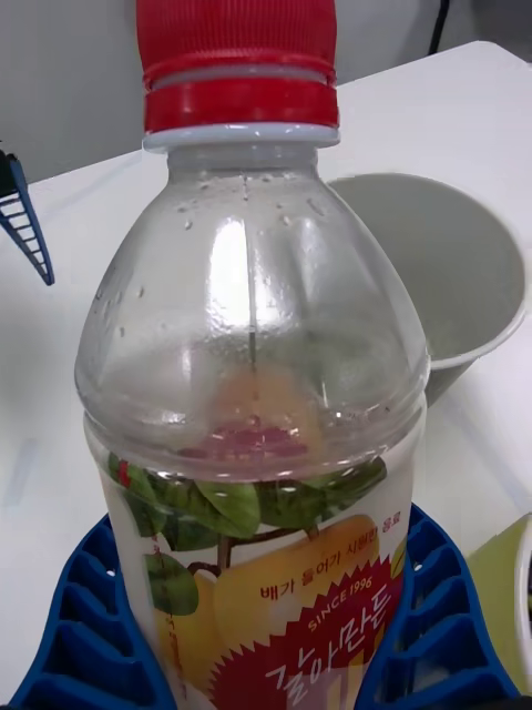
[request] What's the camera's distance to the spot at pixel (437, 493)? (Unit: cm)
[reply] Approximately 46.3 centimeters
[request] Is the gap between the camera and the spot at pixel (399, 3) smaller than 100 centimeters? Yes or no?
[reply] No
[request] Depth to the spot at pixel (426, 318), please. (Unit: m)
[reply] Approximately 0.469 meters
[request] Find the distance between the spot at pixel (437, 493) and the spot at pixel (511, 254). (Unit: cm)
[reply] Approximately 25.8 centimeters
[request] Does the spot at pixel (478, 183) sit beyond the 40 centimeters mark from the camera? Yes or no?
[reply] Yes
